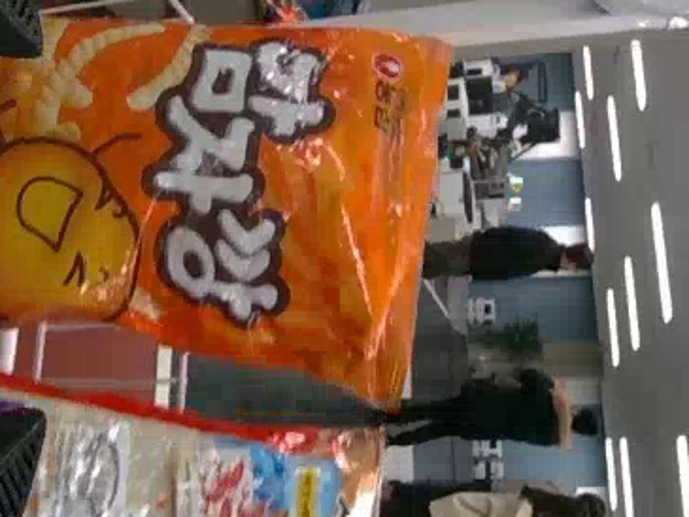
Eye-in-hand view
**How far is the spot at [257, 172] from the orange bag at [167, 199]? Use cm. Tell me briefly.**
distance from the spot at [257, 172] to the orange bag at [167, 199] is roughly 3.6 centimeters

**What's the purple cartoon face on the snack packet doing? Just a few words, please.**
The face is yellow, and it's smiling.

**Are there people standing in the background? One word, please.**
Yes

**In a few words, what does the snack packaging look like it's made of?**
Shiny, flexible plastic film

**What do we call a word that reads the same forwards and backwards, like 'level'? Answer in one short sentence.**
It's called a palindrome.

